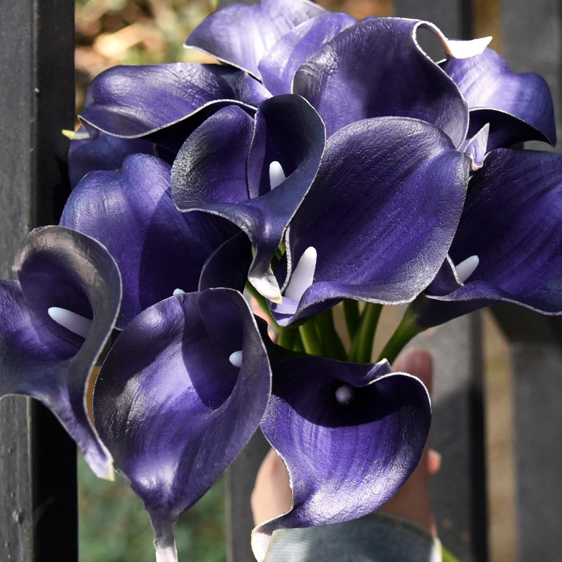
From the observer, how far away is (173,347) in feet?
0.80

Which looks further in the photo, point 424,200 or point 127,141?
point 127,141

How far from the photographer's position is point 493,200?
1.03ft

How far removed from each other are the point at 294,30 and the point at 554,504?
70cm

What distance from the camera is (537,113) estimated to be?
1.12 feet

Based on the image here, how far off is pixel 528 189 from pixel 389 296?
0.12 metres

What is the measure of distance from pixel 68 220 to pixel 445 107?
0.16 m

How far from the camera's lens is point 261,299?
33 cm

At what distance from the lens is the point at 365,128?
269mm

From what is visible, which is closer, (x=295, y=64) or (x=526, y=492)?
(x=295, y=64)

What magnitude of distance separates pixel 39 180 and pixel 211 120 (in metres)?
0.10

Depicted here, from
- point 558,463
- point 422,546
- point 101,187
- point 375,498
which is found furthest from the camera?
point 558,463

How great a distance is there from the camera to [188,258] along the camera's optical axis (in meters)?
0.28

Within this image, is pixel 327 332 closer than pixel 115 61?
Yes

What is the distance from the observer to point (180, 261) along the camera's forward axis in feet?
0.91

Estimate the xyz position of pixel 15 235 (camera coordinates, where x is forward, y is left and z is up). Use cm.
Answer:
(31, 12, 2)

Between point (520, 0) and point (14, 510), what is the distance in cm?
76

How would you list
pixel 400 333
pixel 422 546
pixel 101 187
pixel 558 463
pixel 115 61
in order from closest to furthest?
pixel 101 187 < pixel 400 333 < pixel 422 546 < pixel 558 463 < pixel 115 61

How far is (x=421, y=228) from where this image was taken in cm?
26

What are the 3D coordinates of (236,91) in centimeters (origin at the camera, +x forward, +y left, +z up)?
(33, 2, 9)

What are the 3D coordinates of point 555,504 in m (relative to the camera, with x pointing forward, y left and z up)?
(0.82, -0.33, -0.27)

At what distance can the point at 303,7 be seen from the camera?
1.21 ft

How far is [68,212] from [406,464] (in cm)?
16
